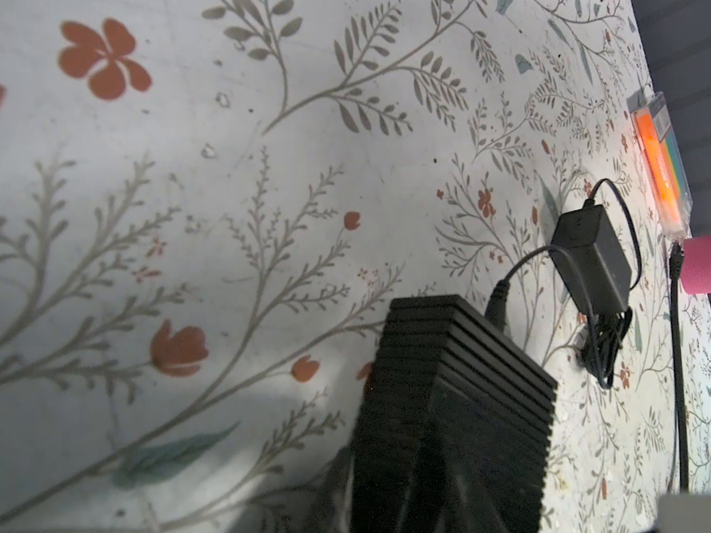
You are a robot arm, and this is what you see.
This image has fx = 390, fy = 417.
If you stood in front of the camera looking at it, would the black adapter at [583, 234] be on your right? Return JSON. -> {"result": "no"}
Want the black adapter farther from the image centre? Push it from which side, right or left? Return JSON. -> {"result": "left"}
